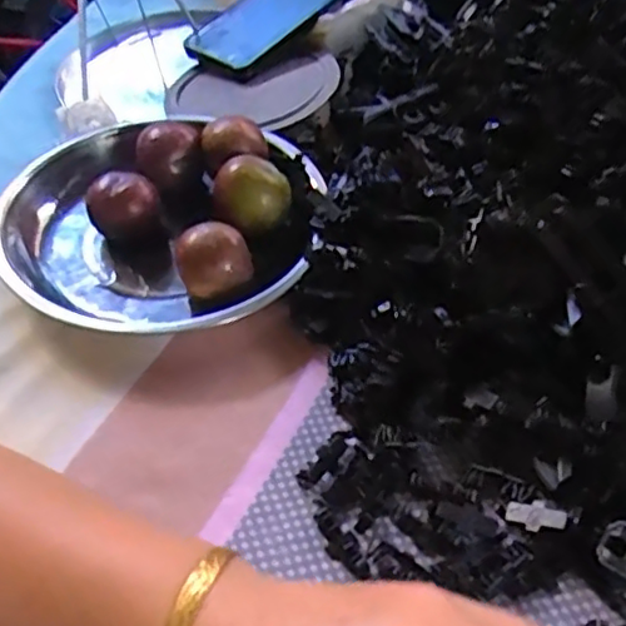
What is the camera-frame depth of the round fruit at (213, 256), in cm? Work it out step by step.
Edges: (174, 261), (252, 261)
Real span across the line of sight ≈ 4.3 cm
Span in pixels = 252 − 174 = 78 px
Focal length ≈ 710 px
Distance = focal length × real span ÷ span in pixels = 710 × 4.3 ÷ 78 = 39.1 cm
